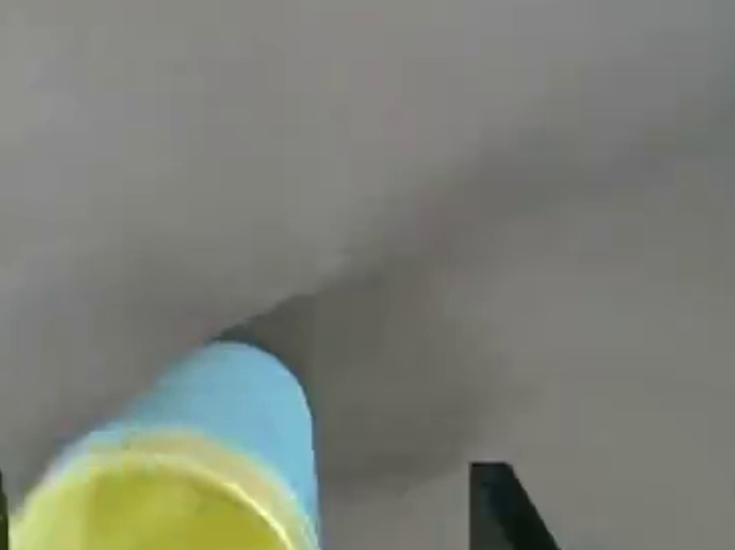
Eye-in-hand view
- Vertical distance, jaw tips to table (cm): 11.9
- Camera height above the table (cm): 26.0
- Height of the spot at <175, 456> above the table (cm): 11.2
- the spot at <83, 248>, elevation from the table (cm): 0.0
